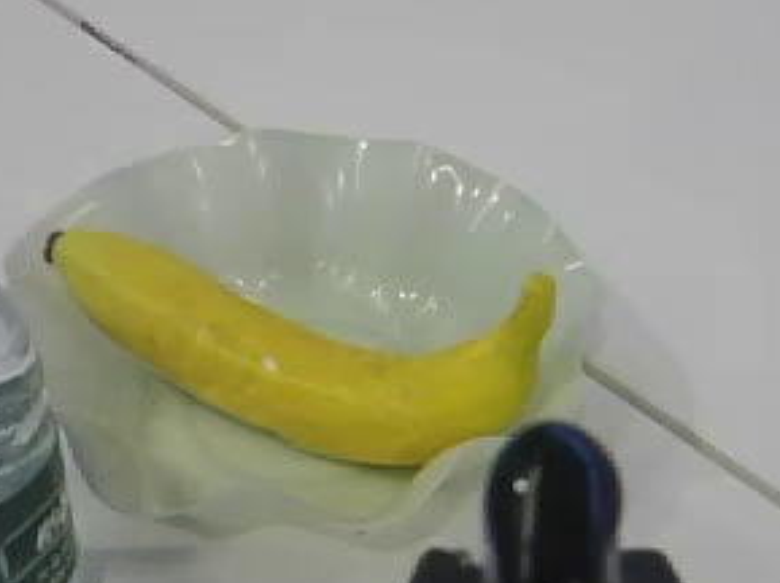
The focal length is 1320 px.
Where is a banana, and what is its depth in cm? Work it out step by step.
Position in the image: (341, 400)
Endpoints: (109, 335), (536, 376)
Span in the image = √((536 - 109)² + (376 - 335)²) = 429 px
Physical span ≈ 16.3 cm
Distance from the camera = focal length × physical span / span in the image = 1320 × 16.3 / 429 = 50.2 cm
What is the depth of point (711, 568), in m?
0.471
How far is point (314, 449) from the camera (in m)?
0.485
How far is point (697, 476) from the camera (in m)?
0.506
